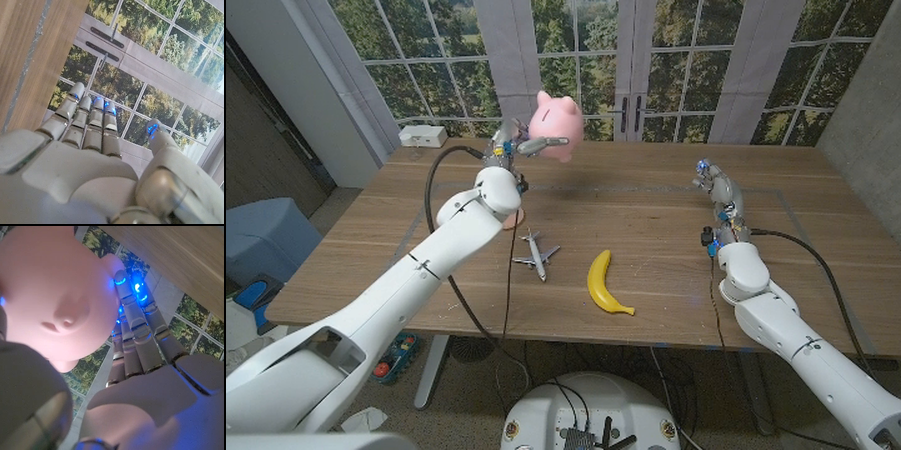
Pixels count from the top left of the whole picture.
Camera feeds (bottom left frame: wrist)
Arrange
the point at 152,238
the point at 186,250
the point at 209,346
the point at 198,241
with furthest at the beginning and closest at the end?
the point at 209,346, the point at 152,238, the point at 186,250, the point at 198,241

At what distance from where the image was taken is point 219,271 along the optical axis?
0.934 feet

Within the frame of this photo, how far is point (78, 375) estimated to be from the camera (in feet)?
1.626

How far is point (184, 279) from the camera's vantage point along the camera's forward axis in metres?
0.394

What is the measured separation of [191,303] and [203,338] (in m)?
0.128

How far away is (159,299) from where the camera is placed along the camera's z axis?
468 mm

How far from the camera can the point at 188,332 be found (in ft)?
1.546

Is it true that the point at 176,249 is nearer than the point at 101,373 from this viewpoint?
Yes

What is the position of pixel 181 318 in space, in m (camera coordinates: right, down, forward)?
(0.247, -0.062, 0.469)

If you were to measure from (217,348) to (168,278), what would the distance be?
0.300 metres

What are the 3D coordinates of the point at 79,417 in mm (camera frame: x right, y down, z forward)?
(-110, 259, 505)

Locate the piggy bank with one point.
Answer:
[51,294]

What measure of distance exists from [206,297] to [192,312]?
0.251ft

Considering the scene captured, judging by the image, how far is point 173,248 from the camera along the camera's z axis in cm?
31.8

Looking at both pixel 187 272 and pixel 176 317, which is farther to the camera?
pixel 176 317

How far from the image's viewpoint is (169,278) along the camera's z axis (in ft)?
1.451

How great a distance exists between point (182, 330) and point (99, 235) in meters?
0.398

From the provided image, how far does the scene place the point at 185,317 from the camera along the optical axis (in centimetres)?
46.8
